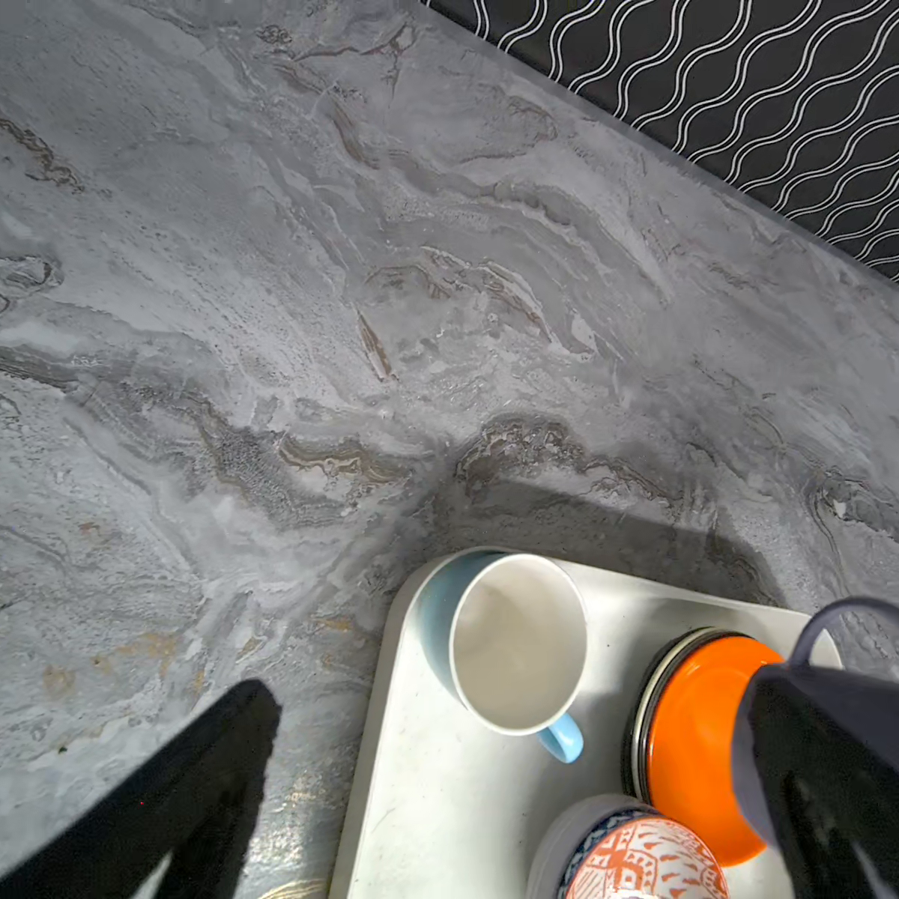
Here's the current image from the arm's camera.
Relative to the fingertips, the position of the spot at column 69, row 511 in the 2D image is higher.
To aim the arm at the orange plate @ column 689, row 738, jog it 13 cm to the right and 28 cm down.
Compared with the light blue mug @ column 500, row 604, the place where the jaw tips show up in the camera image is lower.
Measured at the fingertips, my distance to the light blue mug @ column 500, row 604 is 27 cm.
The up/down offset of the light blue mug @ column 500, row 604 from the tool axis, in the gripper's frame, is 18 cm down.
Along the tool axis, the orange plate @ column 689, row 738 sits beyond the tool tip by 18 cm.
